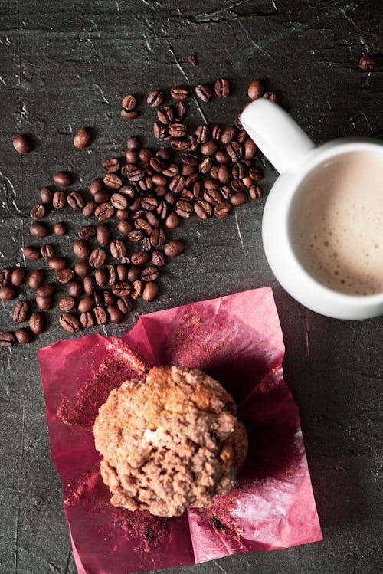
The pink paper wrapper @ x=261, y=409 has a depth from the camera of 50.5 centimetres.
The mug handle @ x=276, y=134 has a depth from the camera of 42.6 centimetres.
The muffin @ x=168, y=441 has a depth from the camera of 45.7 centimetres.
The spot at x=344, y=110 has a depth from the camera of 52.5 centimetres.
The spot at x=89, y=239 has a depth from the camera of 52.6 centimetres.
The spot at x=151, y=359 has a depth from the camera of 51.2 centimetres.
